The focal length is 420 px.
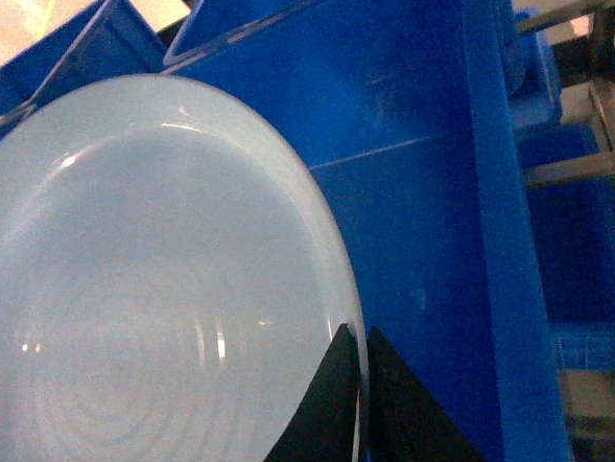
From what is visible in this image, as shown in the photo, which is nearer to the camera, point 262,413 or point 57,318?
point 262,413

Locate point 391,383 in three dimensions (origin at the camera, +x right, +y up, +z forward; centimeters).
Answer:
(1.6, -2.8, 7.6)

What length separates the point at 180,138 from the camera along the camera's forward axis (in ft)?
0.45

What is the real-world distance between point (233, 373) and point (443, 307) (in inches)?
9.10

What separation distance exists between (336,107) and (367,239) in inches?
4.98

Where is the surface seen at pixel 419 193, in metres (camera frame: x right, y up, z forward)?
(0.101, 0.033, 0.376)

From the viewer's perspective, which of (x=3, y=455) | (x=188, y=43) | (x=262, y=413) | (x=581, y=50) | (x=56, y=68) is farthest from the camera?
(x=581, y=50)

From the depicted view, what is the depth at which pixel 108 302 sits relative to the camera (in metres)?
0.14

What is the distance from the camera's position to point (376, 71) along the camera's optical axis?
353 mm

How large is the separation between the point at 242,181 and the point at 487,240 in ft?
0.29

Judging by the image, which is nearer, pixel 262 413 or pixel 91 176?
pixel 262 413

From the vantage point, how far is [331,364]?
81mm

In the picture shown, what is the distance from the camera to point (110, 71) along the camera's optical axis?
0.76 metres

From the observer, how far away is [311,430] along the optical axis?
6.6 centimetres

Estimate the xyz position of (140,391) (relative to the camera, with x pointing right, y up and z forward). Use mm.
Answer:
(-52, -50, 130)

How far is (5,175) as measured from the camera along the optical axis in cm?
15.3

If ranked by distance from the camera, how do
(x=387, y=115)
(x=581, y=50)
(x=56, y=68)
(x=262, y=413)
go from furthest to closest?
(x=581, y=50)
(x=56, y=68)
(x=387, y=115)
(x=262, y=413)

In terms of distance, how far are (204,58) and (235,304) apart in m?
0.31

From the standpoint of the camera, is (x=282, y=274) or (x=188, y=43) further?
(x=188, y=43)

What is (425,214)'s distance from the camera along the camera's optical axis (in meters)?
0.36

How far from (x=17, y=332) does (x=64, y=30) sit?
0.93 metres

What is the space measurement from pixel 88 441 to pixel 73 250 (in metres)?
0.07

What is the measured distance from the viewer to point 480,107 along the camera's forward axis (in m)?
0.18
